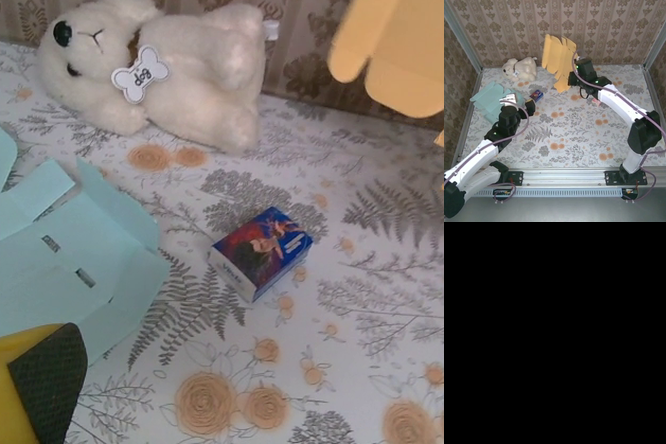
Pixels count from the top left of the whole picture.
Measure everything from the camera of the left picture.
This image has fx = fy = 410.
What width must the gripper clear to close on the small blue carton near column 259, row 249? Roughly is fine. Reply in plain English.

The small blue carton near column 259, row 249 is roughly 5 centimeters across.

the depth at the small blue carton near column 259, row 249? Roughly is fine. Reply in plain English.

From where the picture was taken, the small blue carton near column 259, row 249 is about 33 centimeters away.

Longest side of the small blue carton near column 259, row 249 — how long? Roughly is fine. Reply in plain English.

The longest side of the small blue carton near column 259, row 249 is approximately 8 centimeters.

